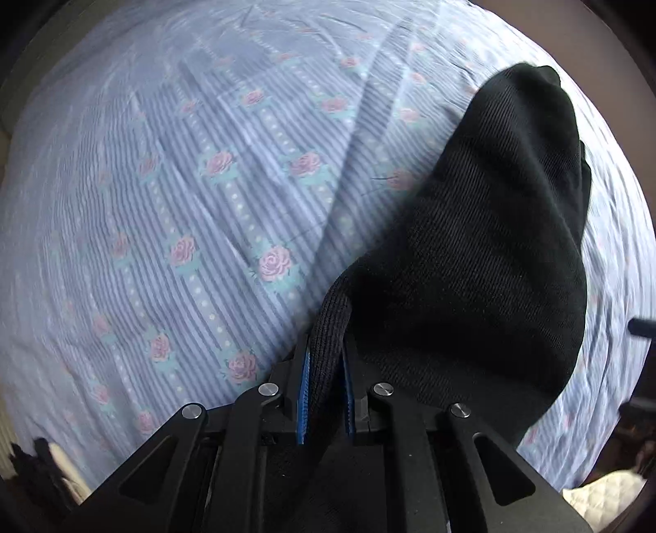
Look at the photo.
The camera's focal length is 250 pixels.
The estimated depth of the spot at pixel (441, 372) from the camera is 11.0cm.
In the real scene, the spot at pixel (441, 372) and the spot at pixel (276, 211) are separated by 13.4cm, point to point.
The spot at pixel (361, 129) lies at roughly 16.3cm from the camera.
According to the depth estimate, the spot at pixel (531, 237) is 9.1cm from the camera.
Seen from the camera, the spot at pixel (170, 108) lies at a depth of 16.7cm.
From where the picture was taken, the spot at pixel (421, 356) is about 11.3cm away.
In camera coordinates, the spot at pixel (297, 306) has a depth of 14.7cm.
